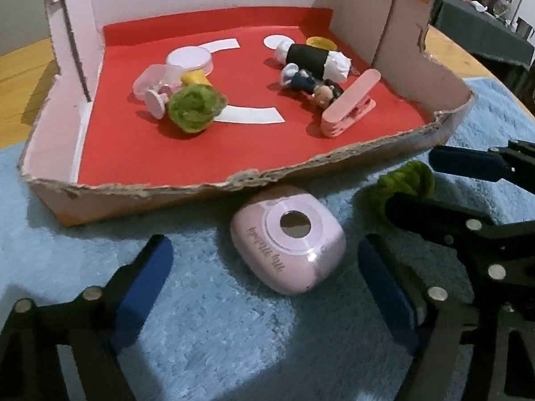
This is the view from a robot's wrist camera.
Q1. Could you estimate how far the small pink container near (290, 240) is from the camera? In cm, please. Reply in plain English.
A1. The small pink container near (290, 240) appears at a camera distance of 11.0 cm.

Q2. Give me the width of the small pink container near (290, 240), please. In cm, please. Reply in plain English.
A2. From the image, the width of the small pink container near (290, 240) is estimated at 4.3 cm.

Q3. How far does the camera sit from the blue towel near (228, 355)? In cm, please. Reply in plain English.
A3. The distance between the lens and the blue towel near (228, 355) is 9.6 cm.

